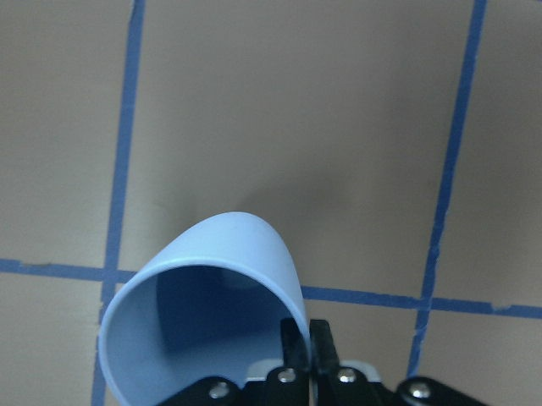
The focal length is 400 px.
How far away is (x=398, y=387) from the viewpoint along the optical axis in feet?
0.354

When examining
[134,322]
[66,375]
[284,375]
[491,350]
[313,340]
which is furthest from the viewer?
[491,350]

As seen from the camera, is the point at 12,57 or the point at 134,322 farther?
the point at 12,57

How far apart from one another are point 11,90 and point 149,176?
4.25 inches

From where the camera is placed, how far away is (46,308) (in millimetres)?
295

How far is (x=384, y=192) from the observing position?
0.299 m

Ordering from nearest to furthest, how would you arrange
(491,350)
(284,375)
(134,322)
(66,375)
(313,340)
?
(284,375) → (313,340) → (134,322) → (66,375) → (491,350)

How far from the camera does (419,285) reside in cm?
31.2

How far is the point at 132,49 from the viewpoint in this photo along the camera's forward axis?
0.889ft

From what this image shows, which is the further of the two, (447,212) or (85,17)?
(447,212)

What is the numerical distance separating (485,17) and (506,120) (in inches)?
3.00

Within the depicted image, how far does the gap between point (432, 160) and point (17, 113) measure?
298 millimetres

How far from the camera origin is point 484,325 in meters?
0.321

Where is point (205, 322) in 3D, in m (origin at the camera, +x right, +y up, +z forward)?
(-0.041, -0.067, 0.222)

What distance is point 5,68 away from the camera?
267 millimetres

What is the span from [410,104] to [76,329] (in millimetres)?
301

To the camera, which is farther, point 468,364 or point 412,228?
point 468,364

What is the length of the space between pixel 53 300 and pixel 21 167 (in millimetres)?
100

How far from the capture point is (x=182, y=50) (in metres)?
0.273

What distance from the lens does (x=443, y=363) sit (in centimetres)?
32.4

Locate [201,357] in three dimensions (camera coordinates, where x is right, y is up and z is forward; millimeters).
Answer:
(-38, -78, 199)

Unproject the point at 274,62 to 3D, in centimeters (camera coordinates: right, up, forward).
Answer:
(-0.2, 9.9, 27.9)

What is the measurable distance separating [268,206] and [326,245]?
0.053 metres
